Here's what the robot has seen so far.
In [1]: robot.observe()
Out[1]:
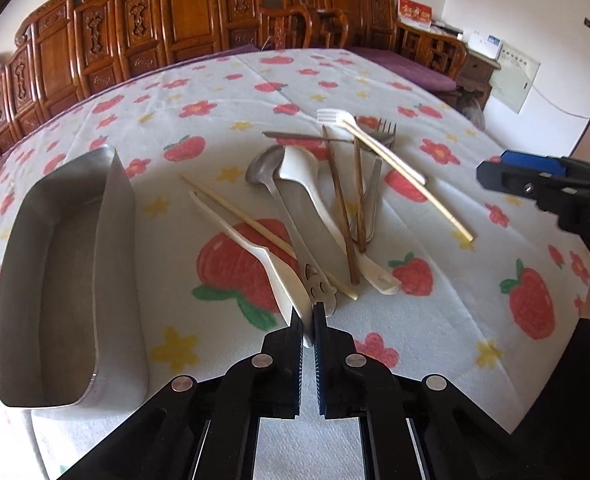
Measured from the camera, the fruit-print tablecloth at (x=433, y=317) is 15.2 cm away.
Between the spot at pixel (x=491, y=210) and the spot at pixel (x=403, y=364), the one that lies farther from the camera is the spot at pixel (x=491, y=210).
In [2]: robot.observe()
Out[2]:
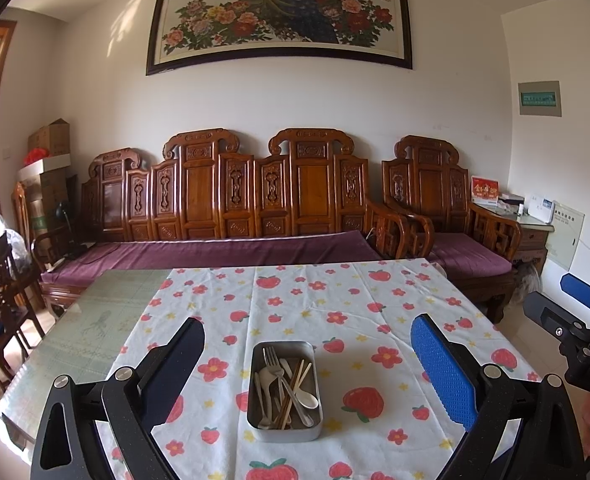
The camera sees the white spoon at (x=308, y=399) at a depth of 40.9 cm.
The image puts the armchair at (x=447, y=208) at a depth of 156.5 cm.
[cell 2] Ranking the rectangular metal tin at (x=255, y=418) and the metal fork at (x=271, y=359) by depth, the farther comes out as the metal fork.
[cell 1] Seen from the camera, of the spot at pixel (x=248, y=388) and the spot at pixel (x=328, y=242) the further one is the spot at pixel (x=328, y=242).
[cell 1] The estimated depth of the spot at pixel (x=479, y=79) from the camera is 104.6 cm.
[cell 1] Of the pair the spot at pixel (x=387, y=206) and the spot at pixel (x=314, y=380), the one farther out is the spot at pixel (x=387, y=206).
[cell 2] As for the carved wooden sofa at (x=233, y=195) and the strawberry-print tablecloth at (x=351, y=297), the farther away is the carved wooden sofa.
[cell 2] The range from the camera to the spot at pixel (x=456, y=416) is 5.9 cm.
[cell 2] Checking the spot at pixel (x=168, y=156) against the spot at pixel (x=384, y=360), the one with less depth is the spot at pixel (x=384, y=360).
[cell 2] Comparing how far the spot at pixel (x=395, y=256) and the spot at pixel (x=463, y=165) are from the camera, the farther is the spot at pixel (x=463, y=165).
